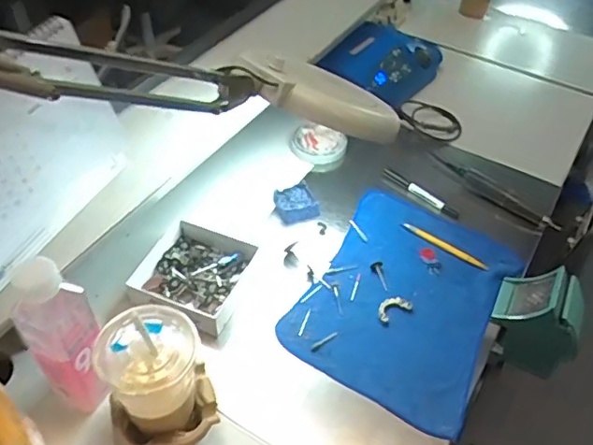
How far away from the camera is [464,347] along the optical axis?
74.5 centimetres

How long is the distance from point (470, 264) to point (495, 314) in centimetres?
8.7

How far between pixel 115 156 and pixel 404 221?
1.437 ft

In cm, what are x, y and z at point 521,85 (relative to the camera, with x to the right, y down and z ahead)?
(49.2, -30.0, 125.5)

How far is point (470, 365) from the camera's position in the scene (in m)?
0.73

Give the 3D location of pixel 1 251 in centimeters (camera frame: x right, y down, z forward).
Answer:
(-30.0, 3.0, 58.4)

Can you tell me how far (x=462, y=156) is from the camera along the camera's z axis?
3.216 ft

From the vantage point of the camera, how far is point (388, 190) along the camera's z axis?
96.3cm

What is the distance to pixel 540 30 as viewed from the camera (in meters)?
1.34

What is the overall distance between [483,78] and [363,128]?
28.10 inches

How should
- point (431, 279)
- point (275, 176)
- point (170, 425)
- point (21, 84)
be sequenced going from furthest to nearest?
point (275, 176)
point (431, 279)
point (170, 425)
point (21, 84)

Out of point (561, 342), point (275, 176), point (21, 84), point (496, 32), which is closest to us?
point (21, 84)

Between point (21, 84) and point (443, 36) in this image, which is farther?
point (443, 36)

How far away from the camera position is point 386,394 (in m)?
0.69

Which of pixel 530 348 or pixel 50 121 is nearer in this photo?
pixel 50 121

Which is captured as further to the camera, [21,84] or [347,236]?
[347,236]

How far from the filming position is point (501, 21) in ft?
4.61

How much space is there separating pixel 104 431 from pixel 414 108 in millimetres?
751

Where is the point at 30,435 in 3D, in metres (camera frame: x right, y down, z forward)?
(-0.274, 0.219, 0.591)

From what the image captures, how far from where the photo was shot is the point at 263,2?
59.77 inches

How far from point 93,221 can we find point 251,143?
0.34 m

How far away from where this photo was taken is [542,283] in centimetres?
76.6

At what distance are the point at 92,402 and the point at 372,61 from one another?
77.1 cm
